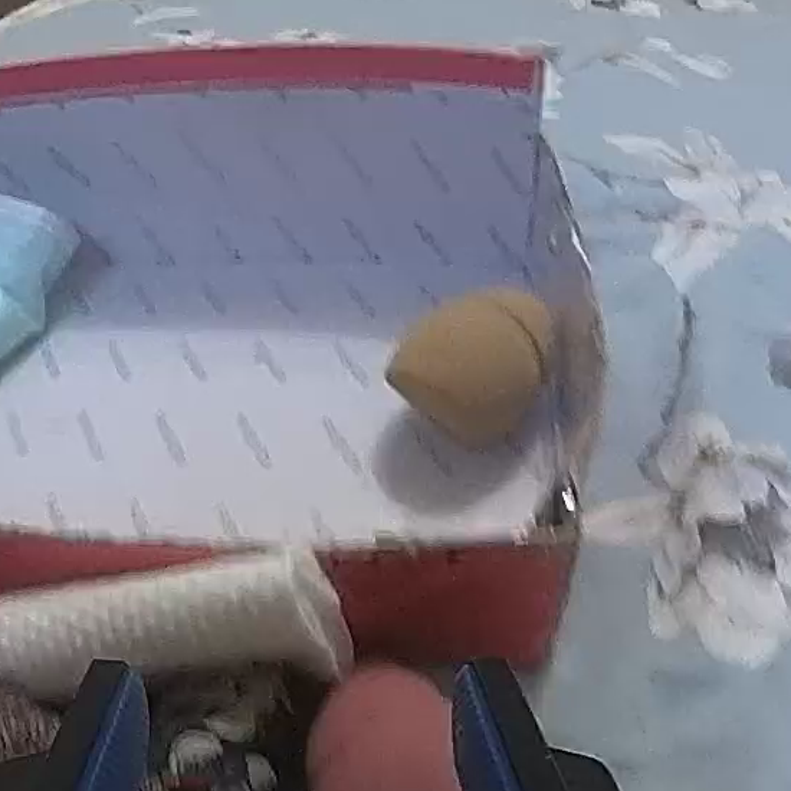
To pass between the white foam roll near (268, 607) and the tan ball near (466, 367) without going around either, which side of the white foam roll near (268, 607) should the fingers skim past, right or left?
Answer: right
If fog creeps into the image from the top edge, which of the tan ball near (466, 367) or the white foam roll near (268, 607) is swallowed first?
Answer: the tan ball
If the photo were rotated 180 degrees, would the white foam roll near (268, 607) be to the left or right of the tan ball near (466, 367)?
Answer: right
